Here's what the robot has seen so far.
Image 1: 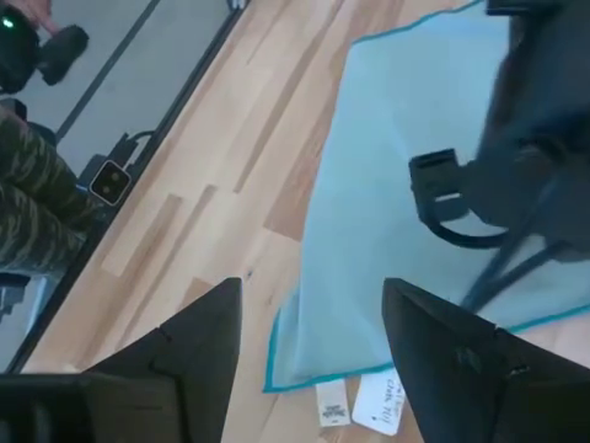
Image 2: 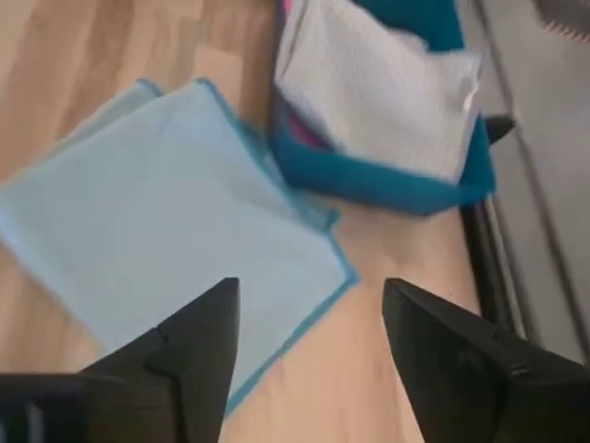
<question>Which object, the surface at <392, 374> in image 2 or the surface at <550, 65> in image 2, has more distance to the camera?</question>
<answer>surface at <550, 65> in image 2</answer>
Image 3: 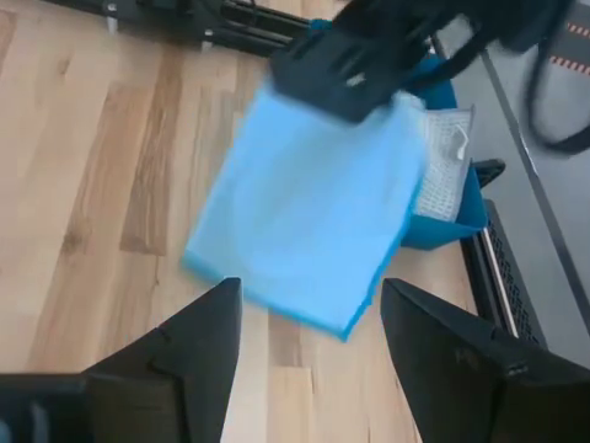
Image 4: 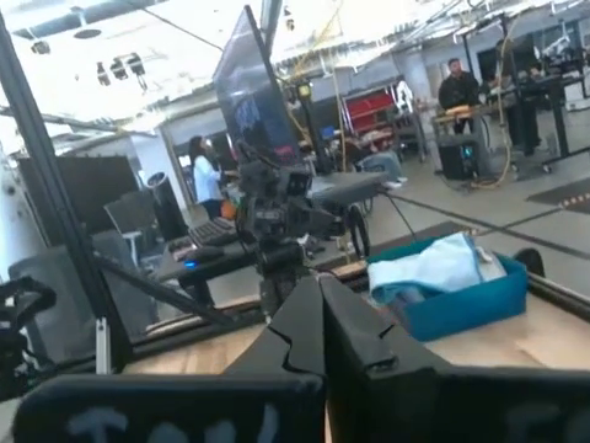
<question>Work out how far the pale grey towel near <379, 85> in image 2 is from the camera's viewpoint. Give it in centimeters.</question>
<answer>32.9</answer>
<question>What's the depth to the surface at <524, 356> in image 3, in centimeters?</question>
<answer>6.5</answer>
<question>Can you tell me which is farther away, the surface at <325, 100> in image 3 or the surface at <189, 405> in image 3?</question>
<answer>surface at <325, 100> in image 3</answer>
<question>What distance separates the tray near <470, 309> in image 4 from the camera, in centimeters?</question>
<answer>58.0</answer>
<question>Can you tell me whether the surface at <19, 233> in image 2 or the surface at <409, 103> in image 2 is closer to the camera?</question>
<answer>surface at <19, 233> in image 2</answer>
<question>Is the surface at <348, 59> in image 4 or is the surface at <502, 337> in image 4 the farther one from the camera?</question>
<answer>surface at <348, 59> in image 4</answer>
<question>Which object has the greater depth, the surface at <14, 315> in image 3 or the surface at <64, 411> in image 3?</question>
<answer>surface at <14, 315> in image 3</answer>
